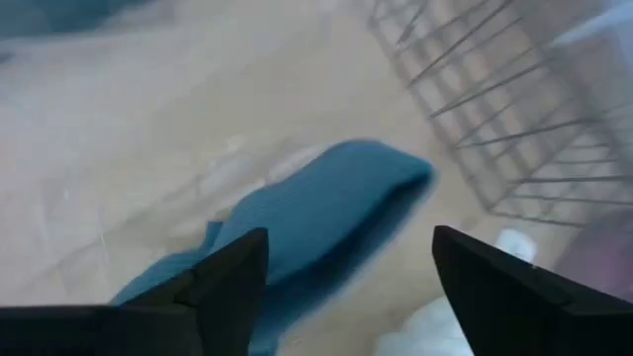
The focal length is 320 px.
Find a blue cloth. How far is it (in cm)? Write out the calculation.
Pixel: (319, 228)
Opposite edges: (245, 197), (323, 302)
Span in the image = √((323 − 245)² + (302 − 197)²) = 131 px
Actual span ≈ 8.4 cm
Depth = focal length × actual span ÷ span in the image = 320 × 8.4 ÷ 131 = 20.5 cm
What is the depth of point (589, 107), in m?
0.291
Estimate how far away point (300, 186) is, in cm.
21.3
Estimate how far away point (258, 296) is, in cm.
9.4
